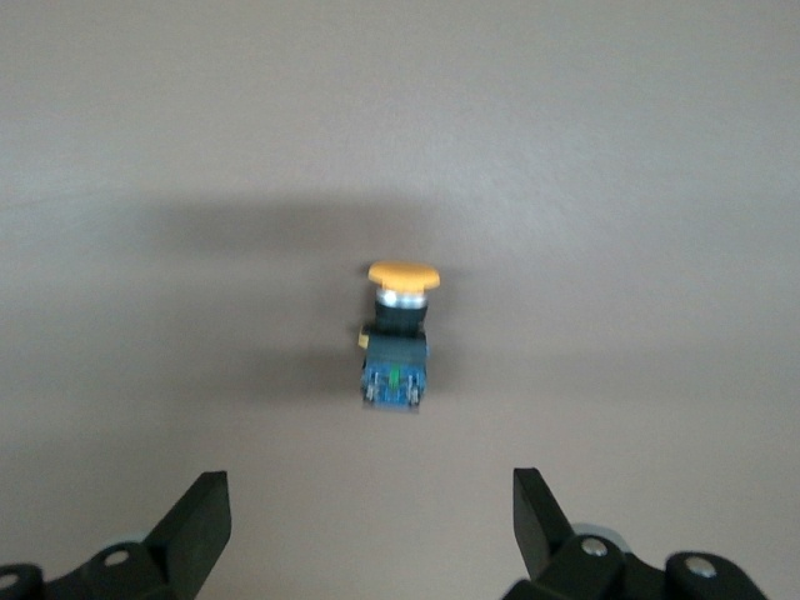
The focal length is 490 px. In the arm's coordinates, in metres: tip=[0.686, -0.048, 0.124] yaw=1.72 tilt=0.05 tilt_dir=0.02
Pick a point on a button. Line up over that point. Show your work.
Button: at (396, 334)
Going straight down, the gripper lands at: (383, 376)
Gap right in the image ~ 0.009 m
Gap up in the image ~ 0.023 m
Image right, in the arm's axes = (cos(yaw), sin(yaw)) = (cos(1.72), sin(1.72)) = (-0.149, 0.989)
Image up, in the arm's axes = (-sin(yaw), cos(yaw)) = (-0.989, -0.149)
Move = gap right * image right + gap up * image up = 0.009 * (-0.149, 0.989) + 0.023 * (-0.989, -0.149) = (-0.024, 0.005) m
New position = tip + move = (0.686, -0.048) + (-0.024, 0.005) = (0.662, -0.043) m
Length of the move = sqrt((-0.024)**2 + 0.005**2) = 0.025 m
Already lined up (within 0.02 m)? 0.025 >= 0.02, so no
